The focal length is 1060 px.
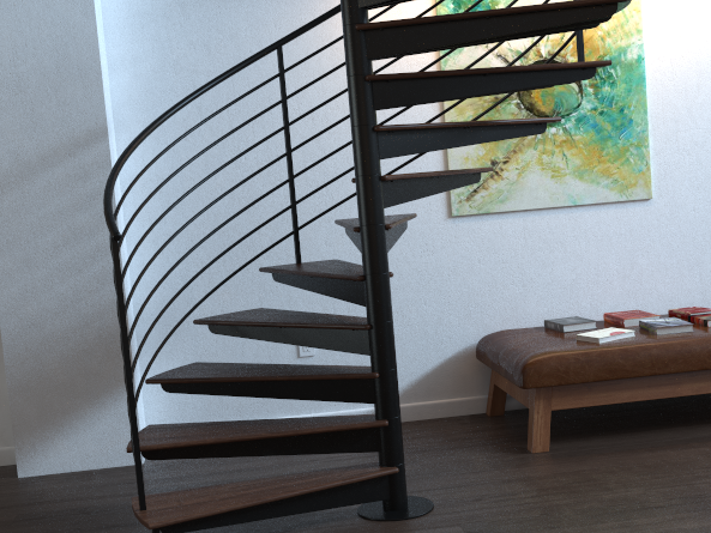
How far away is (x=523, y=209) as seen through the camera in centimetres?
562

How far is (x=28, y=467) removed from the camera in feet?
16.8

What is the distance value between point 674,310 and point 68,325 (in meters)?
3.06

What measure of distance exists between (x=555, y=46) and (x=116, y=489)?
3129 millimetres

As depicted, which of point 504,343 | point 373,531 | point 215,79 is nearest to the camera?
point 373,531

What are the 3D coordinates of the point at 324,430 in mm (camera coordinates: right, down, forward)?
(-118, 624, 4020)

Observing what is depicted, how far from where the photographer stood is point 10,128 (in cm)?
500

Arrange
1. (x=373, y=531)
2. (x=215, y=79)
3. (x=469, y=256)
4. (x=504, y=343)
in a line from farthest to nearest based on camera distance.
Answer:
(x=469, y=256) > (x=504, y=343) > (x=215, y=79) > (x=373, y=531)

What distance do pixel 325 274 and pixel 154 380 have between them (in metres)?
0.82

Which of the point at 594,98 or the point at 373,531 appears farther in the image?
the point at 594,98

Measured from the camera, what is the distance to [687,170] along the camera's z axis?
5.72 meters

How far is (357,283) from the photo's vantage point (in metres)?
4.14

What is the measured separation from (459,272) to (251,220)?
1.13 m

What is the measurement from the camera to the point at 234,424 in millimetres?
4207

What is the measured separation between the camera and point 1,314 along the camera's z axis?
16.6 feet

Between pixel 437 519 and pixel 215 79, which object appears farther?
pixel 215 79

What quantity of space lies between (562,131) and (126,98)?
226cm

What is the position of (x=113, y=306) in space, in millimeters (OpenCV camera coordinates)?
(-1166, 191, 5115)

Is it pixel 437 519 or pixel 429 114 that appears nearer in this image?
pixel 437 519

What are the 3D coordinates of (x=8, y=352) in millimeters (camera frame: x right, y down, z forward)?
(-1657, 413, 5072)

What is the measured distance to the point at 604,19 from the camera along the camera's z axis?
13.0 ft

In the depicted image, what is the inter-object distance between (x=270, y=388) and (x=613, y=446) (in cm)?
164

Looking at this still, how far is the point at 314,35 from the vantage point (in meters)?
5.44
